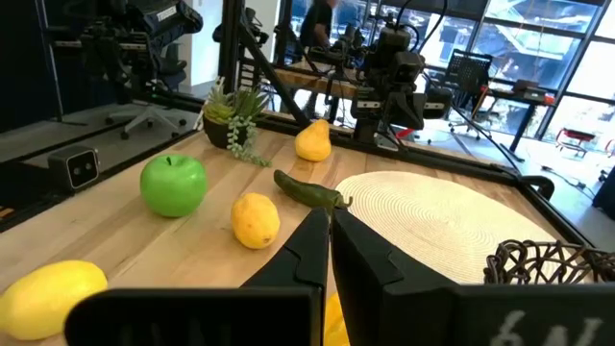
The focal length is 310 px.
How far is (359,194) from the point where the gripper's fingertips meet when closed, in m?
0.437

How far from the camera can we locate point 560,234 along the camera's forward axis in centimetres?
54.1

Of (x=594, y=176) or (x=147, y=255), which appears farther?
(x=594, y=176)

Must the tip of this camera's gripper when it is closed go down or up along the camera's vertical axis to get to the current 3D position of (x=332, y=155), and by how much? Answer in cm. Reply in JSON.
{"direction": "up", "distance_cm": 5.9}

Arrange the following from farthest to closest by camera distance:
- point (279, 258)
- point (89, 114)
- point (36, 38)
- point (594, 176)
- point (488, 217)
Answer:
point (594, 176), point (89, 114), point (36, 38), point (488, 217), point (279, 258)

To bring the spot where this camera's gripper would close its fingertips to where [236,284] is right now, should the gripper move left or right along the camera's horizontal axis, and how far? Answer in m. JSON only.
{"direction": "left", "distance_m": 0.083}

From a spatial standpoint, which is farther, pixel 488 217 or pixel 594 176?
pixel 594 176

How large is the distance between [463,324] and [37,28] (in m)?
3.296

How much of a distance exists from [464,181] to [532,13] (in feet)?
13.575

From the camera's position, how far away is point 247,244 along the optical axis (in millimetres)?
362

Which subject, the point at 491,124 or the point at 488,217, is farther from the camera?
the point at 491,124

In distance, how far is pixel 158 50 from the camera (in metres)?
0.807

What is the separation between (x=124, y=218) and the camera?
1.266 ft

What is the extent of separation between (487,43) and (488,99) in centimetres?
71.1

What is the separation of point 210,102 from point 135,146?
7.204 feet

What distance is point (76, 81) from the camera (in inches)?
108.19

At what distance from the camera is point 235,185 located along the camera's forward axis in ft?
1.651

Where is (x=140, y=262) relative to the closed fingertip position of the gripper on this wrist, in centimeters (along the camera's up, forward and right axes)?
(-7.6, 21.9, -18.6)

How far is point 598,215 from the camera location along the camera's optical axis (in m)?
2.723

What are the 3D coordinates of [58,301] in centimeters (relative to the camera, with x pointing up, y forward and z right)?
(-9.5, 22.9, -18.4)

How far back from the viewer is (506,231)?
1.647 feet

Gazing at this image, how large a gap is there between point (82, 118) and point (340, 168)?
9.941 ft

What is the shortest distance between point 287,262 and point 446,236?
0.452 metres

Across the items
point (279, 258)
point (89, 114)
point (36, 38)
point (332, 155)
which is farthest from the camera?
point (89, 114)

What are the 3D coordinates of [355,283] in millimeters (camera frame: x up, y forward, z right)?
(-27, 76, 12)

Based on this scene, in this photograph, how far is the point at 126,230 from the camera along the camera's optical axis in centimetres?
36.8

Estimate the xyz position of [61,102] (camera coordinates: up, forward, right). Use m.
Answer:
(0.612, 2.670, -2.109)
